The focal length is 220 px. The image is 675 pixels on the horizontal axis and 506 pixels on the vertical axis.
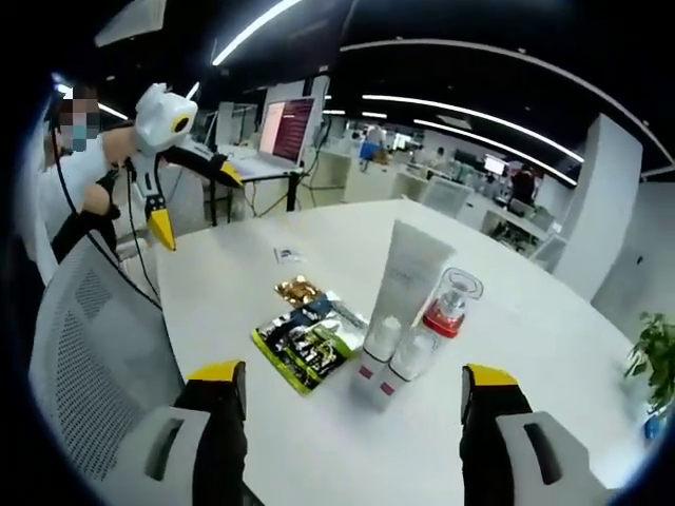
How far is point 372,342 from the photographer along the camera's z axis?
19.2cm

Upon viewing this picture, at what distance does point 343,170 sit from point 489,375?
12.591 ft

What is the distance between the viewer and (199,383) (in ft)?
0.230

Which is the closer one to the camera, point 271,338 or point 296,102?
point 271,338

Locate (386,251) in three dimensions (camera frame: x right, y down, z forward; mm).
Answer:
(95, -31, 567)

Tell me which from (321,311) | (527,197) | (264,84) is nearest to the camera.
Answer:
(321,311)

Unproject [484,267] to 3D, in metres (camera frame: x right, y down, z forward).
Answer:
(0.429, 0.012, 0.619)

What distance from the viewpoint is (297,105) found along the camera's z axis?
0.590 m

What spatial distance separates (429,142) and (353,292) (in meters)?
5.441

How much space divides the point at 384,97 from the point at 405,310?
560.0 centimetres

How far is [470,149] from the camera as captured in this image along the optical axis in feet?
13.469

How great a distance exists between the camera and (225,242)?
1.515ft

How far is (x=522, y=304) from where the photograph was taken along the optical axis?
1.556 ft

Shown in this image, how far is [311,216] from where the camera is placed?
2.226 ft

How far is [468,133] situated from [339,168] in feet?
10.894

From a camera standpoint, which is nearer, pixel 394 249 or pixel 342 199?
pixel 394 249

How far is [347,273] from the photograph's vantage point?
449 millimetres
